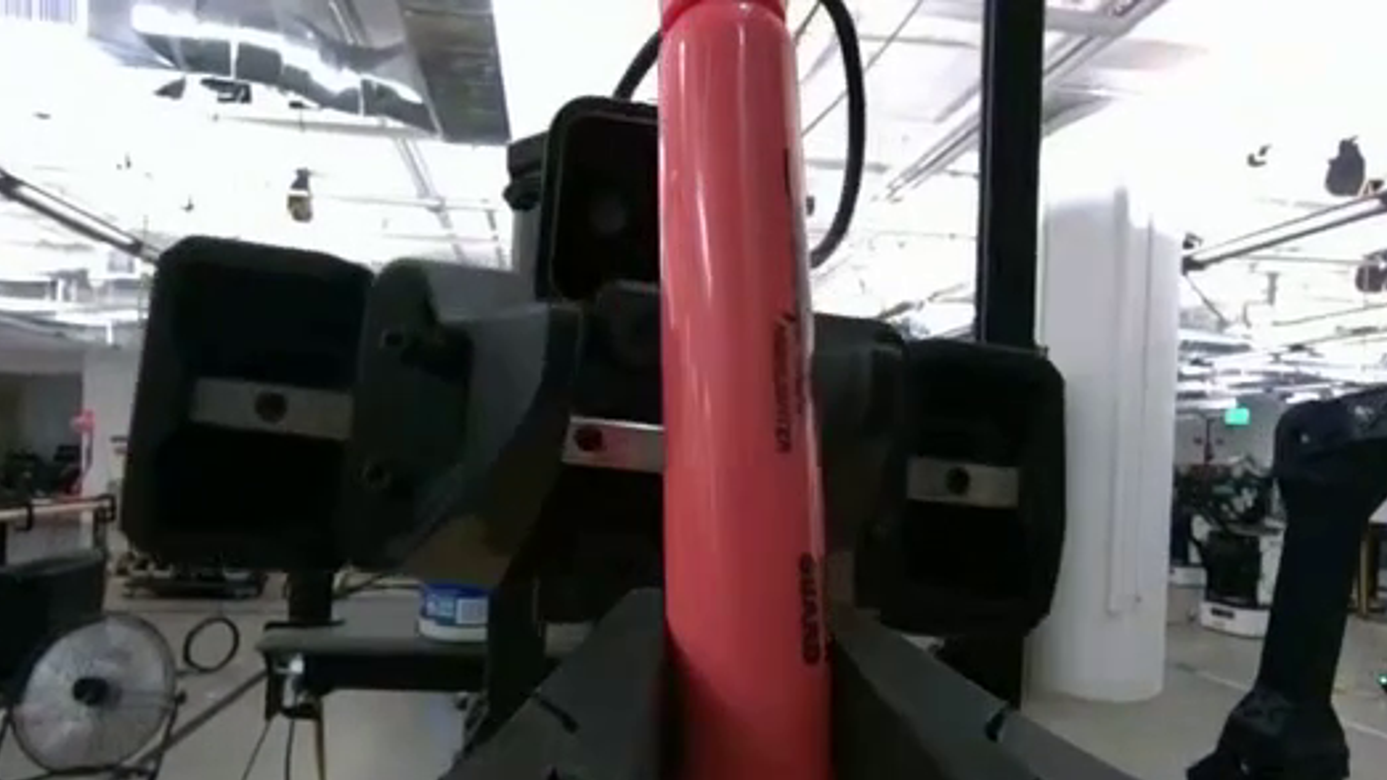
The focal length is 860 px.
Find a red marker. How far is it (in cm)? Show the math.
Pixel: (743, 399)
Edge pixels: (665, 427), (816, 423)
Span in pixels = √((816 − 665)² + (427 − 423)²) = 151 px
Actual span ≈ 1.7 cm
Depth = focal length × actual span / span in pixels = 860 × 1.7 / 151 = 9.7 cm
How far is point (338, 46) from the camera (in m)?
3.670
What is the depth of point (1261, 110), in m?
4.006
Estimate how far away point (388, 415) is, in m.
0.153
